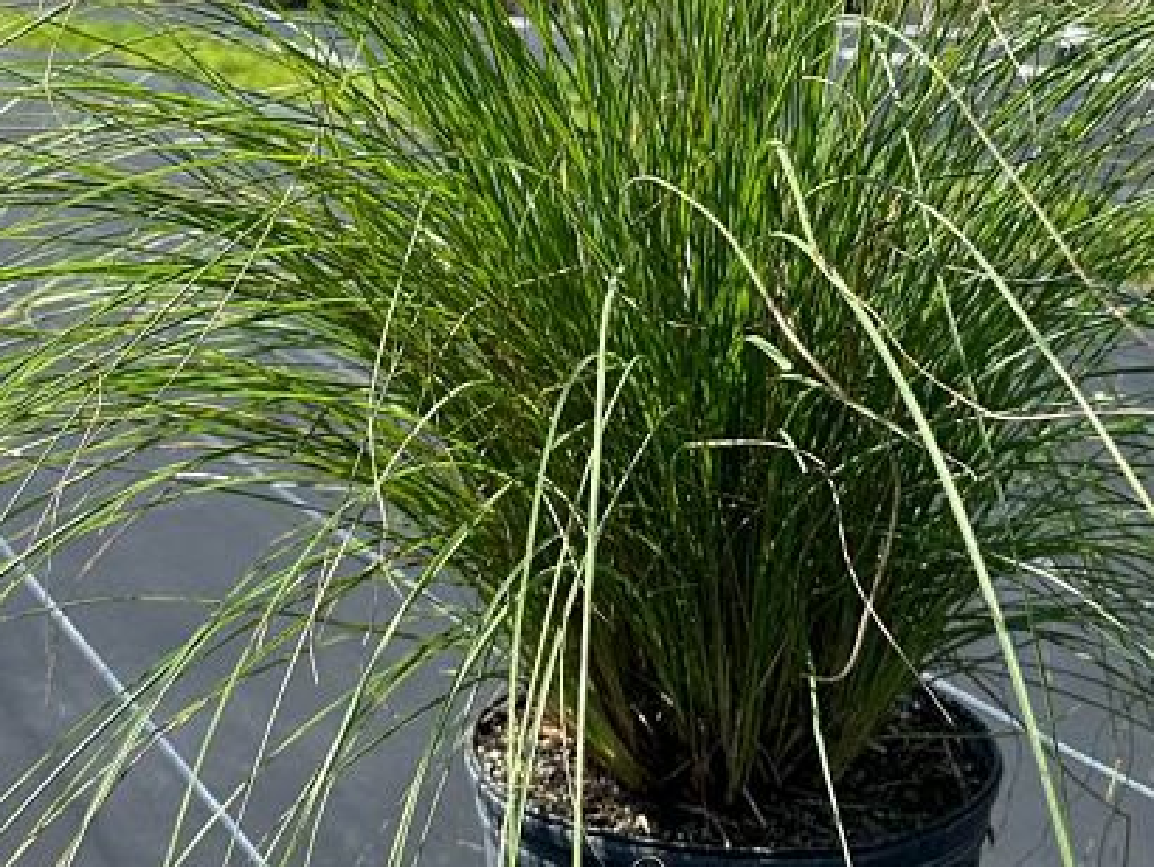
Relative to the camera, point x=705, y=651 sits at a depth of 1.5 meters.
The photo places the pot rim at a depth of 1.4 meters.
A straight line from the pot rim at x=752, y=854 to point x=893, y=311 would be 0.3 meters long.
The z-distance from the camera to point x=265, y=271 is 1.4 meters.
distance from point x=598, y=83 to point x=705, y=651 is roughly 0.3 meters
